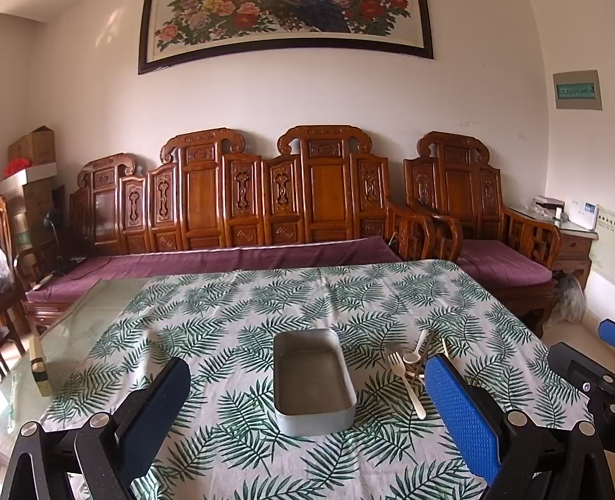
Work out whether the spot at pixel (217, 53) or the spot at pixel (473, 373) is the more distant one.
Answer:
the spot at pixel (217, 53)
Can you tell me whether the spot at pixel (298, 375) or the spot at pixel (255, 125) is closer to the camera?
Answer:
the spot at pixel (298, 375)
What is the Euclidean distance between the spot at pixel (255, 125) and the spot at pixel (179, 64)?
Answer:
2.2 feet
